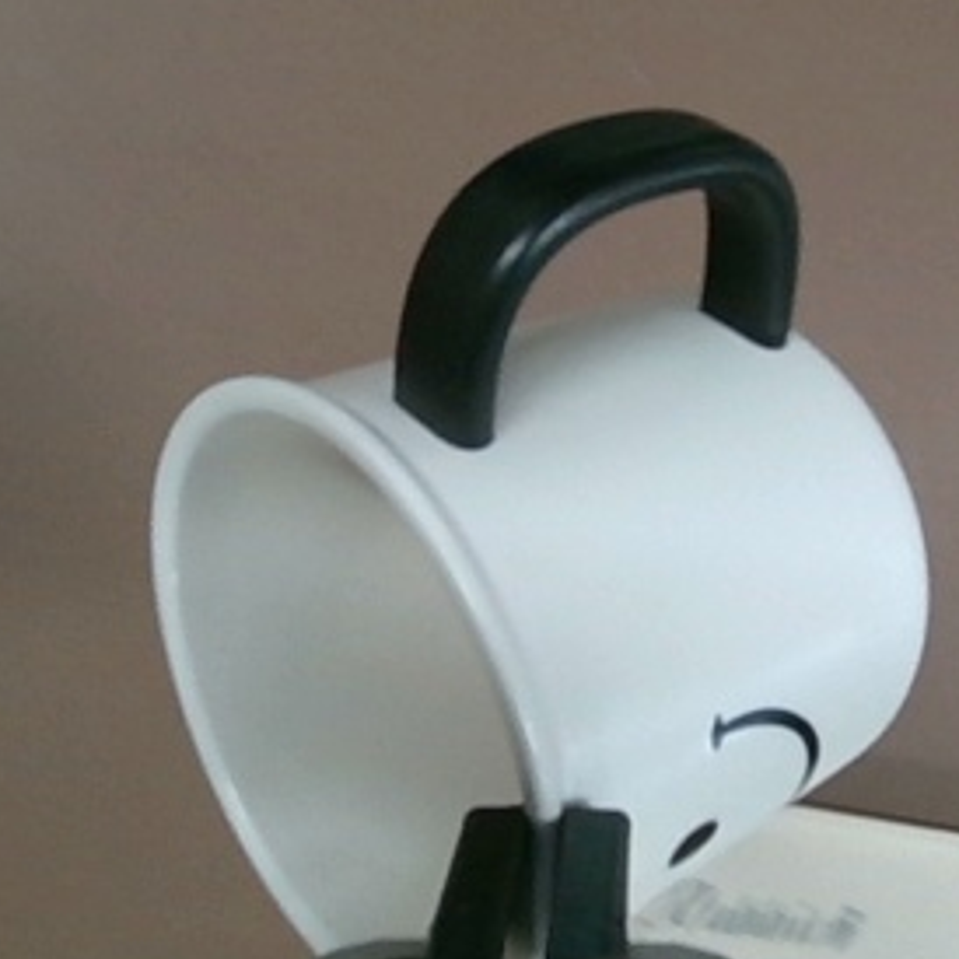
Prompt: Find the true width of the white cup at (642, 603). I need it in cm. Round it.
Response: Around 11 centimeters, I'd say.

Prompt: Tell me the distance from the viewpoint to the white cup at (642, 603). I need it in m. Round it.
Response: The depth is 0.15 meters.

